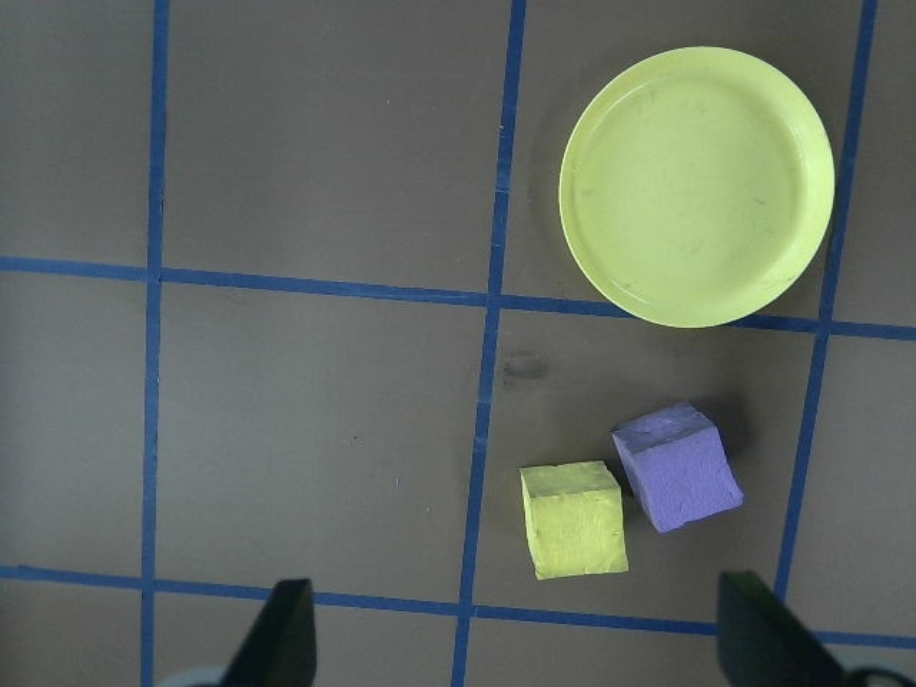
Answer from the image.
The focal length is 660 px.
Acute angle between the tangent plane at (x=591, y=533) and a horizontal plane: 1 deg
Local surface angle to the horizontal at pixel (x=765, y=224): 6 deg
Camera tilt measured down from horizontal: 82 deg
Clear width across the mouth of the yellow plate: 17.3 cm
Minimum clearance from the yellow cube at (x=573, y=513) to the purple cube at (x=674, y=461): 0.9 cm
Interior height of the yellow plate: 1.5 cm
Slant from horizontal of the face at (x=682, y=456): 1 deg
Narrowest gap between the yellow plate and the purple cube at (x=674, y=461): 5.5 cm
